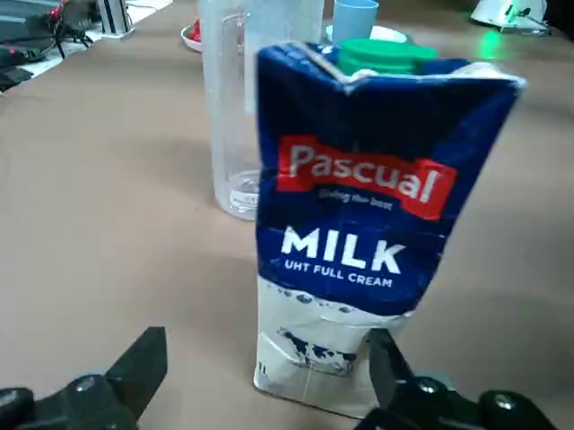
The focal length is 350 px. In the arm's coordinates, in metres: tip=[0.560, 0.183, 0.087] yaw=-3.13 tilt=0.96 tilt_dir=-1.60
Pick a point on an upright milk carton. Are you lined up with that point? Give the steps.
Upright milk carton: at (350, 223)
Where the gripper would land if it went straight down: (269, 381)
Gap right in the picture ≈ 0.027 m
Gap up in the picture ≈ 0.009 m
Picture right, in the arm's axes = (cos(yaw), sin(yaw)) = (cos(-3.13), sin(-3.13)) = (-1.000, -0.012)
Picture up, in the arm's axes = (-sin(yaw), cos(yaw)) = (0.012, -1.000)
Move = gap right × picture right + gap up × picture up = 0.027 × (-1.000, -0.012) + 0.009 × (0.012, -1.000) = (-0.027, -0.009) m
New position = tip + move = (0.560, 0.183) + (-0.027, -0.009) = (0.533, 0.174) m
Distance to move = √((-0.027)² + (-0.009)²) = 0.028 m
Lined up (within 0.02 m)? 0.028 ≥ 0.02, so no
